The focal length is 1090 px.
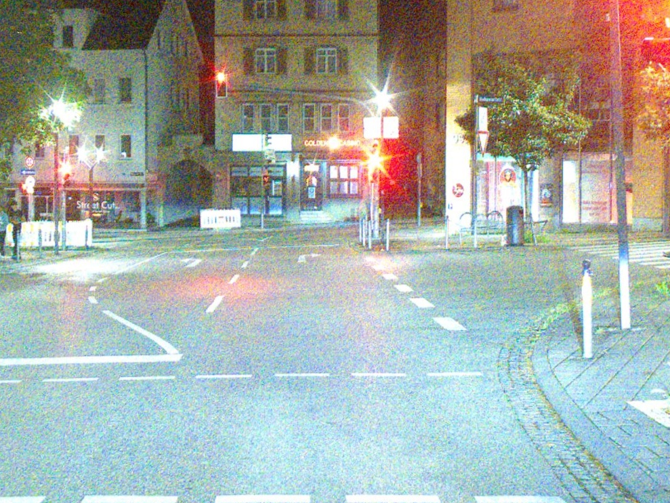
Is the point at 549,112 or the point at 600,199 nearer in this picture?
the point at 549,112

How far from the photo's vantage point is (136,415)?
26.9 feet

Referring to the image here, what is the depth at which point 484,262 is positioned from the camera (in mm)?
25774

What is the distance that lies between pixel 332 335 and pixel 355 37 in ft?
167

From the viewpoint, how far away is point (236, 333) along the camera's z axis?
44.0 ft

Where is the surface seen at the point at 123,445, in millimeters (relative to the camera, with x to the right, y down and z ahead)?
(-1371, 1192, 7114)

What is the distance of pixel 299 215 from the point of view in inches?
2497

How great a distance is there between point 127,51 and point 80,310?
46.5 meters

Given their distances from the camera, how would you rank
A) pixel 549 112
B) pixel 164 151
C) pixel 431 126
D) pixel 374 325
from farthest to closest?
pixel 431 126 → pixel 164 151 → pixel 549 112 → pixel 374 325

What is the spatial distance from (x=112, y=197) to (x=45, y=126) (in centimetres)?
3320

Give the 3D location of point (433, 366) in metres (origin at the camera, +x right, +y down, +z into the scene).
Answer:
(0.94, 1.04, 10.50)

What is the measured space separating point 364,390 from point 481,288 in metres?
10.3

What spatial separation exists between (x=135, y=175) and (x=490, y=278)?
43.3 m

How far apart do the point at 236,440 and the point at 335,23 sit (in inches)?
2236

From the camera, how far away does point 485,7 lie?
41.4 m

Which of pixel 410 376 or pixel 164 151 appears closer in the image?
pixel 410 376

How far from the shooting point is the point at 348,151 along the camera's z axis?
206ft

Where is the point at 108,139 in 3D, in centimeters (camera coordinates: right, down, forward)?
(-1292, -608, 6201)

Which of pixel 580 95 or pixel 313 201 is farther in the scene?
pixel 313 201

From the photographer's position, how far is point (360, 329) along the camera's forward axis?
13737mm

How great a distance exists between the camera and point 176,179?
66.5 m

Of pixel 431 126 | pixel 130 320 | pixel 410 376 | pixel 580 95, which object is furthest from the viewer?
pixel 431 126

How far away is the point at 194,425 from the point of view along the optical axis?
780 centimetres
